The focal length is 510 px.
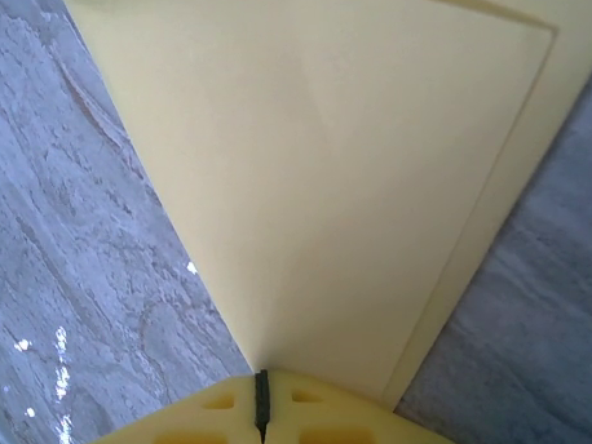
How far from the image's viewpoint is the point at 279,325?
3.39 inches

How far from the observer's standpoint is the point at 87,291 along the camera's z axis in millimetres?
130

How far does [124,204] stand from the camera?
4.18 inches

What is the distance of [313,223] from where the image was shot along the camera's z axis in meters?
0.075

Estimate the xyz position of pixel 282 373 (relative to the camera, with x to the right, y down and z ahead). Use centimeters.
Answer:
(-0.3, 2.7, 9.0)

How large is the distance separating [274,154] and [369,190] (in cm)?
1.6

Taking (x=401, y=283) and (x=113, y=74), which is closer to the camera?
(x=401, y=283)

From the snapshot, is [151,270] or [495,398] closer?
[495,398]

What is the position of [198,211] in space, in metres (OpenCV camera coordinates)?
(-0.018, -0.002, 0.090)

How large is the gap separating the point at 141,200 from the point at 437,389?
0.215ft

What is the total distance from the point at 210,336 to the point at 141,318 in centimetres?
2.4

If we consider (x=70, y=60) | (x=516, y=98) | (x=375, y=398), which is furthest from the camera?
(x=70, y=60)

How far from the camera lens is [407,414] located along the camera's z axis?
0.078 m

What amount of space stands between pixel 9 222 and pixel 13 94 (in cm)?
4.5

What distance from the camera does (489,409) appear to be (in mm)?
69

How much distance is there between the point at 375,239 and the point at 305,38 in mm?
28

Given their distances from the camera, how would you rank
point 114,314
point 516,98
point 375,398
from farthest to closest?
point 114,314 → point 375,398 → point 516,98

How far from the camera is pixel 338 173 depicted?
0.226ft

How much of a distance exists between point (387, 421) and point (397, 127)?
0.041 metres

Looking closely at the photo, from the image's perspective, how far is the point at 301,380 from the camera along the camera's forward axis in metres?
0.086

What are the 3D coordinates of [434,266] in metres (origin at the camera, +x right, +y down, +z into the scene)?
(0.018, 0.006, 0.066)

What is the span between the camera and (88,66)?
9.8 cm

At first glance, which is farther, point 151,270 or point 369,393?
point 151,270
